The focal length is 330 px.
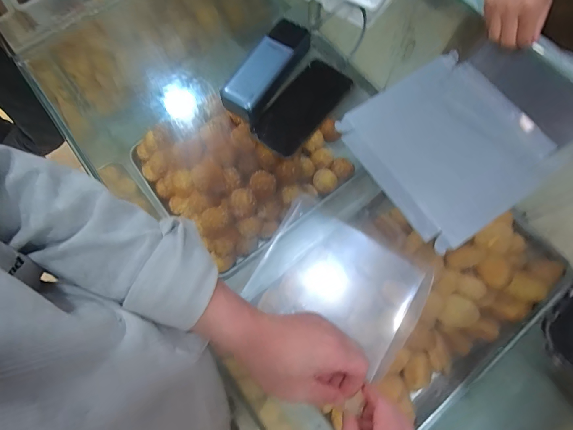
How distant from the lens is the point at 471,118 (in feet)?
1.607

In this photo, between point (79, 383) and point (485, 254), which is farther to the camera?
point (485, 254)

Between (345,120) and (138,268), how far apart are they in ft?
1.049

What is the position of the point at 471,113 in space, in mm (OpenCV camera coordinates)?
(271, -150, 487)

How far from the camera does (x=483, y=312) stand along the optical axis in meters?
0.656

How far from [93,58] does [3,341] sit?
0.855 meters

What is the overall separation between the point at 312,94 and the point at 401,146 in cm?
15.1

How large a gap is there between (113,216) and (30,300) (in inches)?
3.76

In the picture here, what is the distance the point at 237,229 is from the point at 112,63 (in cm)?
56.9

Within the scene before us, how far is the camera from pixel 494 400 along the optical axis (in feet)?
1.974

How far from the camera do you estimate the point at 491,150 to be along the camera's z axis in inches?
19.69

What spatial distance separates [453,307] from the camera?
64.9 centimetres

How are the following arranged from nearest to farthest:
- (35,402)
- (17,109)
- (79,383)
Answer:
(35,402), (79,383), (17,109)

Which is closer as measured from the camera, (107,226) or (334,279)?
(107,226)

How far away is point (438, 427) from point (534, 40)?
2.136 feet

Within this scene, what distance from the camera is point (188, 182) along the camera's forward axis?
676 mm

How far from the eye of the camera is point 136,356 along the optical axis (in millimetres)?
270

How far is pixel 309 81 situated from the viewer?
47.2 cm

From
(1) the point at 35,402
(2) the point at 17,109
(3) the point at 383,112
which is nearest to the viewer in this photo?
(1) the point at 35,402

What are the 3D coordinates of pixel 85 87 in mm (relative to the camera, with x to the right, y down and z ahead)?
(-544, -347, 896)

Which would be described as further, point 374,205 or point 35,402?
point 374,205

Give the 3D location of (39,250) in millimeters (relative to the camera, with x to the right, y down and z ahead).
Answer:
(-200, 29, 271)

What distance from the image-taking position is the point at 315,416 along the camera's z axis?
64.2 cm
